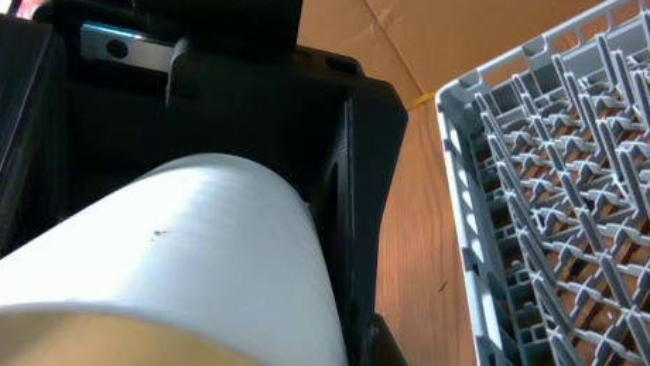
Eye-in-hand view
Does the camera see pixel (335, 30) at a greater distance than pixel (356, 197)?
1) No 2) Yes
2)
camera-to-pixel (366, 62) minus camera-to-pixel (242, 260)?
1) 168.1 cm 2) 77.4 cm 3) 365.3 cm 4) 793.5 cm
2)
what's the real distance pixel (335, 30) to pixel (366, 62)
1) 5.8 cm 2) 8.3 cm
2)
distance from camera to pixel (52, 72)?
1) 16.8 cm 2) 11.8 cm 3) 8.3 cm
2)
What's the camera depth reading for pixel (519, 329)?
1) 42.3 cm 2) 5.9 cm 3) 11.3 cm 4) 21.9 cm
1)
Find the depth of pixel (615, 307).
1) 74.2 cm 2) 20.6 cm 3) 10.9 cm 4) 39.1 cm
4)
